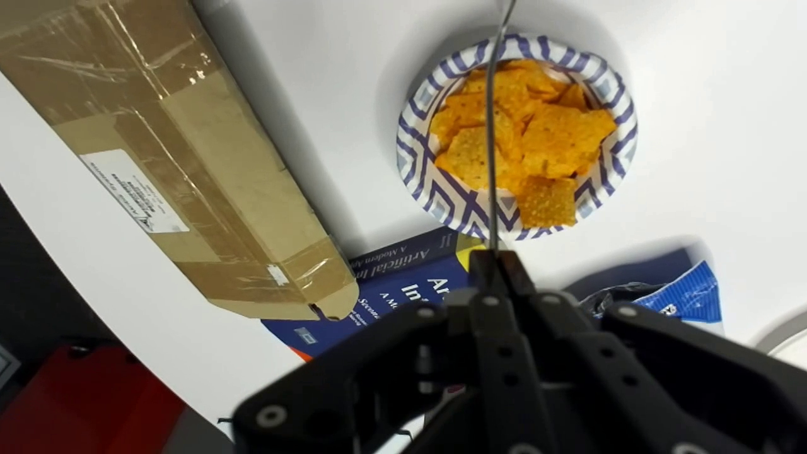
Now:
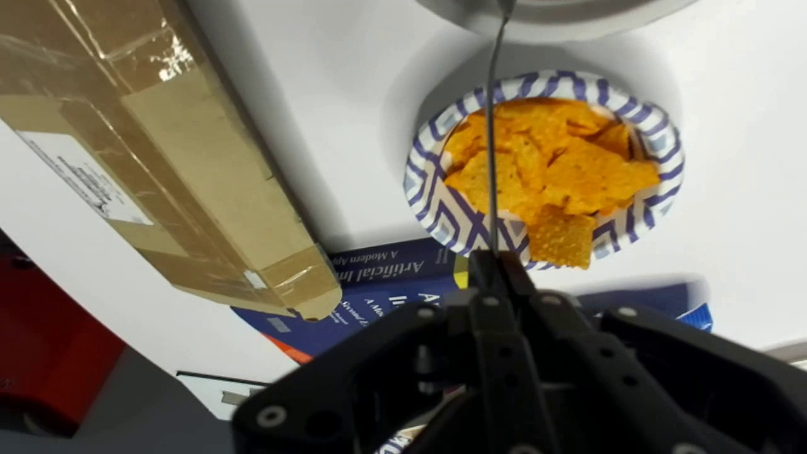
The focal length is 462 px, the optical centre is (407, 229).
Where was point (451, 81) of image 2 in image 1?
[427, 71]
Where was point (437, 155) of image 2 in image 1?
[424, 136]
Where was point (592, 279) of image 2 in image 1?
[592, 255]
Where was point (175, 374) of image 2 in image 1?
[216, 422]
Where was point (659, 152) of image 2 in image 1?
[608, 97]
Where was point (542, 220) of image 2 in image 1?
[528, 190]
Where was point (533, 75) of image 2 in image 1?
[484, 42]
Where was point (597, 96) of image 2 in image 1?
[541, 51]
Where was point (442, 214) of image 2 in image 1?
[436, 193]
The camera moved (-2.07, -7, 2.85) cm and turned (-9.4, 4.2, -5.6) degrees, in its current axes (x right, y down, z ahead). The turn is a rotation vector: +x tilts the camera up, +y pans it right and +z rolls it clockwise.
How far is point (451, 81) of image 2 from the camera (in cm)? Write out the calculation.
Match in image 1: (427, 71)
Lens distortion: small
With the camera's turn undone = (427, 71) rotated by (9.4, -4.2, 5.6) degrees = (414, -18)
Disparity in y = -18 − 81 = -99 px
Pixels from centre = -18 − 229 = -247 px
Depth = (focal length × move down − pixels from centre × move ahead) / disparity = (462 × (-7) − (-247) × 2.85) / (-99) = (-3234 − (-703.95)) / (-99) = -2530.05 / (-99) = 25.6 cm
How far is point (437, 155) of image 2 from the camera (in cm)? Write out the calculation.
Match in image 1: (424, 136)
Lens distortion: small
With the camera's turn undone = (424, 136) rotated by (9.4, -4.2, 5.6) degrees = (403, 54)
Disparity in y = 54 − 155 = -101 px
Pixels from centre = 54 − 229 = -175 px
Depth = (focal length × move down − pixels from centre × move ahead) / disparity = (462 × (-7) − (-175) × 2.85) / (-101) = (-3234 − (-498.75)) / (-101) = -2735.25 / (-101) = 27.1 cm
